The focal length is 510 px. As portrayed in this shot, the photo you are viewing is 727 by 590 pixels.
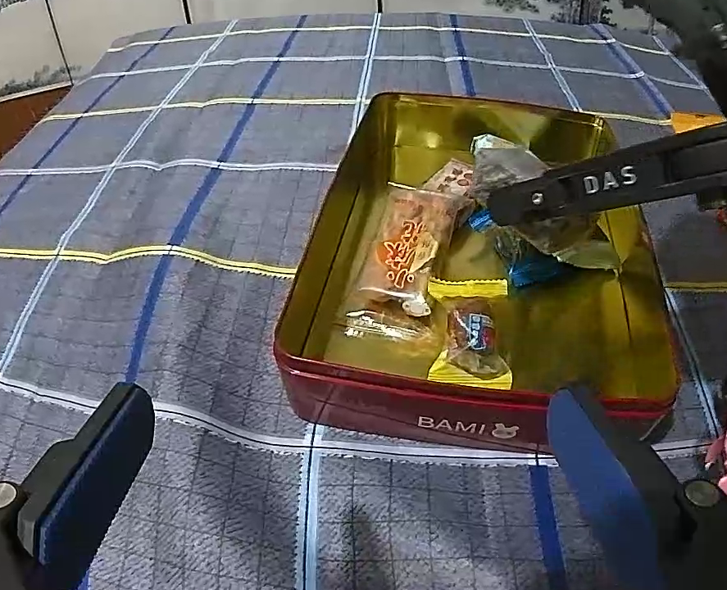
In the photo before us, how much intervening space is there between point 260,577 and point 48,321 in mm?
209

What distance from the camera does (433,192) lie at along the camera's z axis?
29.7 cm

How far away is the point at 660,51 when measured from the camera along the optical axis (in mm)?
547

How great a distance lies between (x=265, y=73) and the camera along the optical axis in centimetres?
49.8

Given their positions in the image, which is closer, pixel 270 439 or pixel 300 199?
pixel 270 439

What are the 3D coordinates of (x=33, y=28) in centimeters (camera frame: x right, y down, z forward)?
(-101.3, -79.0, 113.5)

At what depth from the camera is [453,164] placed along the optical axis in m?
0.326

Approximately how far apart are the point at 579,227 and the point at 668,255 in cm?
9.4

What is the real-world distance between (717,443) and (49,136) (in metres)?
0.618

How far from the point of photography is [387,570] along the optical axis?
0.602 ft

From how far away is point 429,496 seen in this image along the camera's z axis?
8.07 inches

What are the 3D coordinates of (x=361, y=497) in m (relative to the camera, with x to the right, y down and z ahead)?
(-0.001, 0.088, 0.206)

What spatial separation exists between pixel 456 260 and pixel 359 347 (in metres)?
0.084

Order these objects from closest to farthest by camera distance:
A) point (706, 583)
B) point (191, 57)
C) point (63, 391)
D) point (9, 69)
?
point (706, 583) < point (63, 391) < point (191, 57) < point (9, 69)

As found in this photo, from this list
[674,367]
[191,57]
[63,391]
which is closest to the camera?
[674,367]

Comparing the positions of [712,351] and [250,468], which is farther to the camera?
[712,351]

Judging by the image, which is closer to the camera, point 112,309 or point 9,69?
point 112,309

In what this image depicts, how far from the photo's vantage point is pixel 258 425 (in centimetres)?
23.2

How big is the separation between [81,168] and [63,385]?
0.239 m

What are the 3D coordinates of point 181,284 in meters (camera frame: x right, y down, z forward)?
(-0.107, -0.005, 0.285)

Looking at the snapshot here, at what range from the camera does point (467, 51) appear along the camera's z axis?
52.2cm

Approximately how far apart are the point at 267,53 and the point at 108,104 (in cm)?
19.7

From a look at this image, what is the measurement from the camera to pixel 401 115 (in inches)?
14.12
